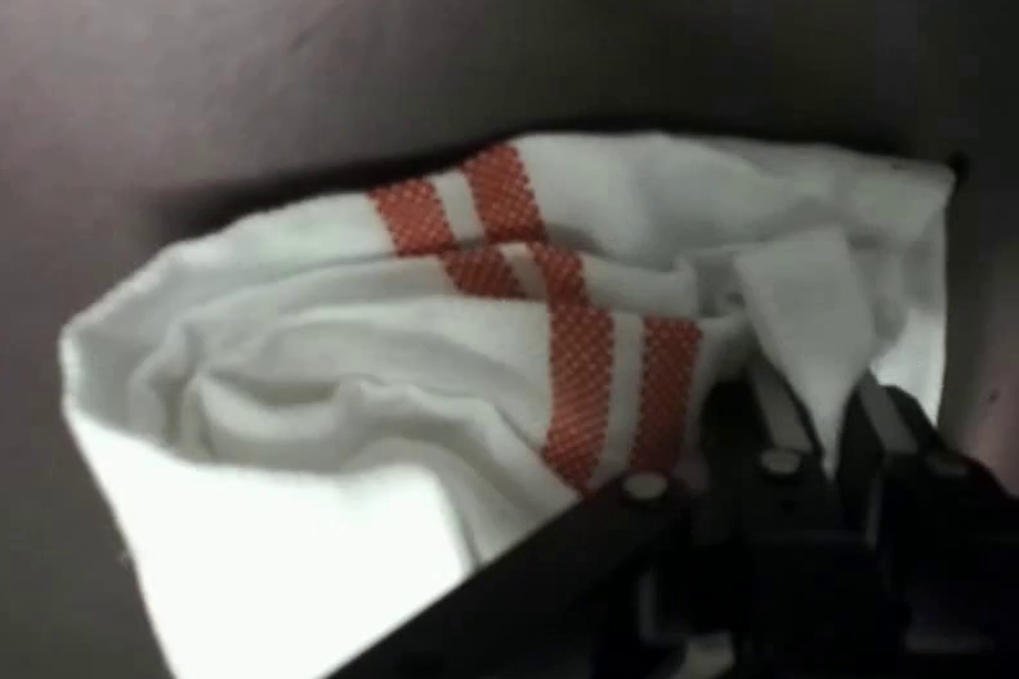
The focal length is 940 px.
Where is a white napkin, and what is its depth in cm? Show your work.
Position in the image: (390, 362)
Edges: (131, 557), (865, 158)
Apparent span = √((865 - 131)² + (557 - 158)²) = 835 px
Real span ≈ 13.7 cm
Distance from the camera = focal length · real span / apparent span = 940 · 13.7 / 835 = 15.4 cm
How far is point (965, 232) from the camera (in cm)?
16.5
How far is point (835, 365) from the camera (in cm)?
14.9
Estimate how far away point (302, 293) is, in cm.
15.2
